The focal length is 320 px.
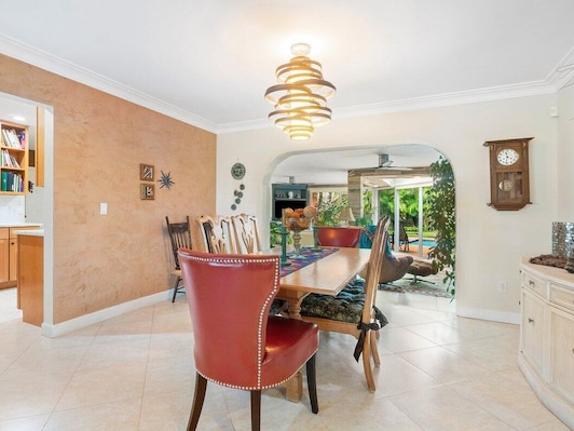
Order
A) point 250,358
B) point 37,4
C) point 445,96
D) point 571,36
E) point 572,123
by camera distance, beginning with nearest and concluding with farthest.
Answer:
1. point 250,358
2. point 37,4
3. point 571,36
4. point 572,123
5. point 445,96

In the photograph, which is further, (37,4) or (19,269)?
(19,269)

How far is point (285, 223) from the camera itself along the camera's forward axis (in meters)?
2.60

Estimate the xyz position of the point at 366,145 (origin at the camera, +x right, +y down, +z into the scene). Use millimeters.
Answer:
(1005, -898, 4157)

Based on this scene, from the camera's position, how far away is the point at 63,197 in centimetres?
286

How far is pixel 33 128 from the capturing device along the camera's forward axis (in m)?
4.85

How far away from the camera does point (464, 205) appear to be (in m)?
3.72

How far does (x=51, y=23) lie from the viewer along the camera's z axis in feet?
7.25

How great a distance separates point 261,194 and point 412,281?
293 cm

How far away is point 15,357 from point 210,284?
7.25ft

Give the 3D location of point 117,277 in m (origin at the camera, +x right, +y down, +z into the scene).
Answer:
(-1.86, 0.67, 3.42)

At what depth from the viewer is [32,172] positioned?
5.37m

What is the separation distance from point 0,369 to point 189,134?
3232 millimetres

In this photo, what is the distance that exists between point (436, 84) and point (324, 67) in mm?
1283

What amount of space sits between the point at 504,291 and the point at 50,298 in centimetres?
455

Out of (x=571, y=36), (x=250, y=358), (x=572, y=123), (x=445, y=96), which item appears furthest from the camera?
(x=445, y=96)

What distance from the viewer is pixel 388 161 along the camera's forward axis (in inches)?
275

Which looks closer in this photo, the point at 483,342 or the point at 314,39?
the point at 314,39

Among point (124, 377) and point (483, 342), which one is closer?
point (124, 377)

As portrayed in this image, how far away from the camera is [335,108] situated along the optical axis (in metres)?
4.14

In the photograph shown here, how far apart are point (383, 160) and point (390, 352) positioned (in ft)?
15.6

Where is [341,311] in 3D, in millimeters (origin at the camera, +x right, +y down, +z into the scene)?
(357, 635, 2144)

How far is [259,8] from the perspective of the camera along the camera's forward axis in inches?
81.1
